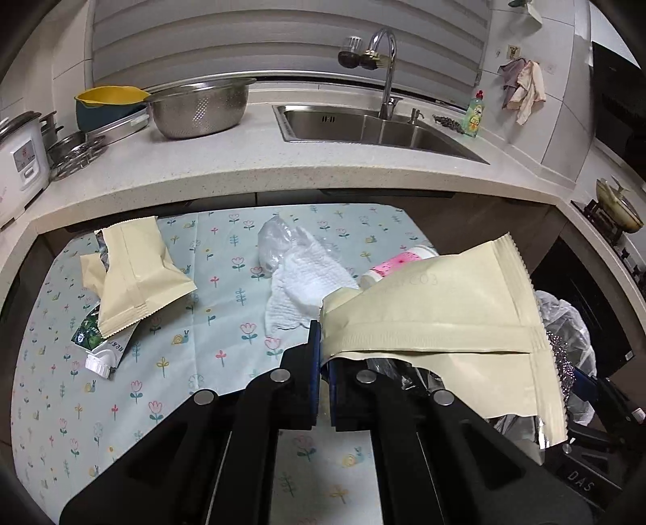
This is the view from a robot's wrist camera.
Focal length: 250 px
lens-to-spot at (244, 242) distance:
31.9 centimetres
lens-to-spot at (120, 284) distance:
17.3 centimetres
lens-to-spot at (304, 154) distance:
38.2 centimetres
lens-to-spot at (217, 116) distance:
42.0 centimetres
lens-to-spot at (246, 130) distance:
46.9 centimetres
